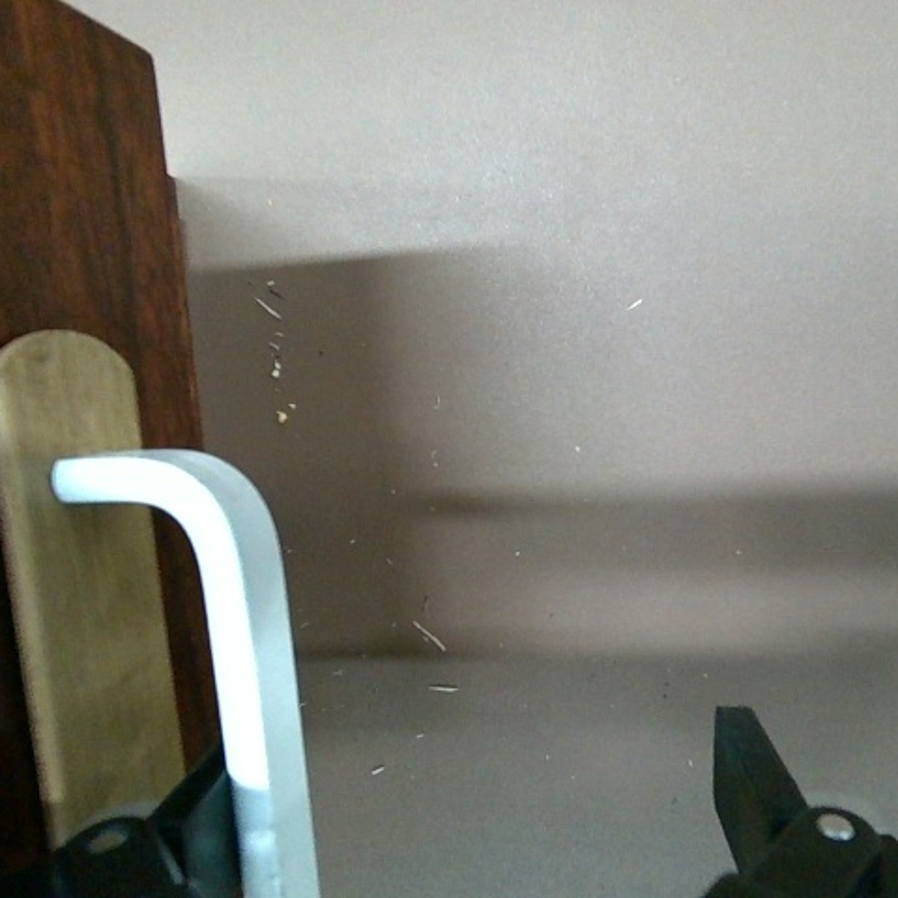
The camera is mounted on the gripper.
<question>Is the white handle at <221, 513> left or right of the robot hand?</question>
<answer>left</answer>
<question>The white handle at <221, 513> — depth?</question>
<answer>about 11.4 centimeters</answer>
